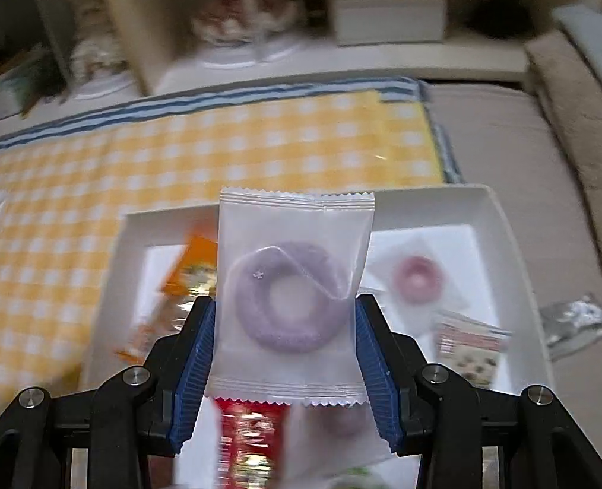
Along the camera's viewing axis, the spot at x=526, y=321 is 0.220 m out.
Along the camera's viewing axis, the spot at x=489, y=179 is 0.353 m out.
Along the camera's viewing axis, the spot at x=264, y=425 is 0.214 m out.
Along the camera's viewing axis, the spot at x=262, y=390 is 0.120 m out.
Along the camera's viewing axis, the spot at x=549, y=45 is 0.334 m out.
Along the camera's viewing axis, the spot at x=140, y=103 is 0.439 m out.
